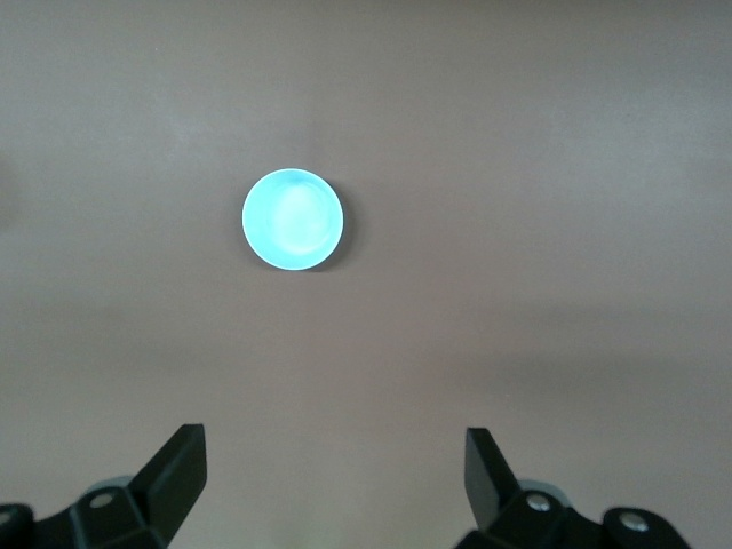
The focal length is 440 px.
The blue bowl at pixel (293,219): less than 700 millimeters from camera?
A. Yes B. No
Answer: A. Yes
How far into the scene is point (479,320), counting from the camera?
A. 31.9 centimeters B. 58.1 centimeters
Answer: B. 58.1 centimeters
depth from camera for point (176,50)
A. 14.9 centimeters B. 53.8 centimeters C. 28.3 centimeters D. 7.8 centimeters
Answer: B. 53.8 centimeters
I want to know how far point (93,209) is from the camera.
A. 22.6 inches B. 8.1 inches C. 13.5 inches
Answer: A. 22.6 inches
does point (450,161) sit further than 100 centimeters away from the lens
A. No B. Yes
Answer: A. No
